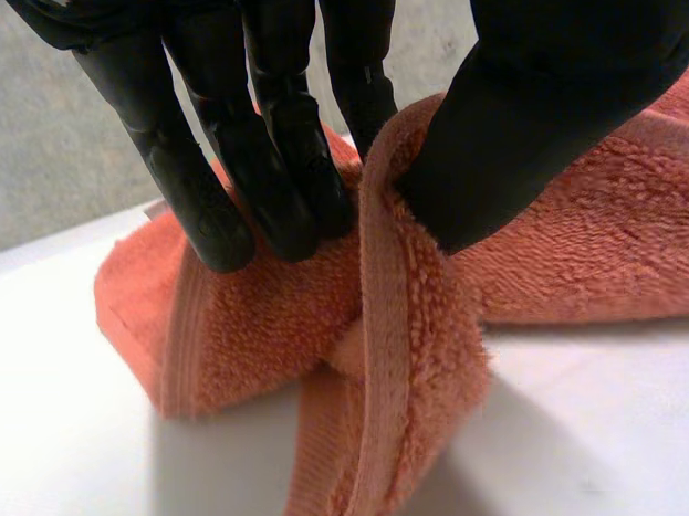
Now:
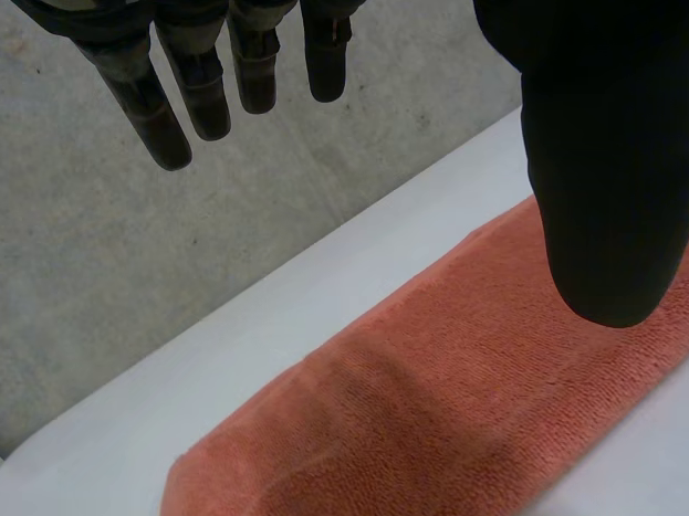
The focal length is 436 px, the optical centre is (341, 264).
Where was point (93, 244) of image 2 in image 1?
[41, 78]
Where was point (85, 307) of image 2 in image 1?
[19, 150]
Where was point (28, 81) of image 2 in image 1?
out of view
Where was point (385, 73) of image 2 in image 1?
out of view
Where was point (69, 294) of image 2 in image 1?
[1, 128]
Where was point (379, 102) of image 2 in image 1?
[407, 11]
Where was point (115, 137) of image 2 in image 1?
out of view
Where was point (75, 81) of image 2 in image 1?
out of view
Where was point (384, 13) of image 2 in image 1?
out of view
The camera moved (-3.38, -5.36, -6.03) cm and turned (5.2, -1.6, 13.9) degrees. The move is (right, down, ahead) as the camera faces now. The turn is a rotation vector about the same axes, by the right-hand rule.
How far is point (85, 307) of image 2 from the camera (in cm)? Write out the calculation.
In image 1: (19, 150)
Lens distortion: small
Corrected for the turn = (19, 150) rotated by (-5.2, 1.6, -13.9) degrees = (28, 269)
Disparity in x = 28 - 85 = -57 px
Pixels from centre = 28 - 341 = -313 px
Depth = (focal length * move right - pixels from centre * move ahead) / disparity = (436 * (-3.38) - (-313) * (-6.03)) / (-57) = (-1473.68 - 1887.39) / (-57) = -3361.07 / (-57) = 59.0 cm
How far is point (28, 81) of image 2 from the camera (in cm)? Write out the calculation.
In image 1: out of view, so can't triangulate
Depth by eye ≈ 52.2 cm
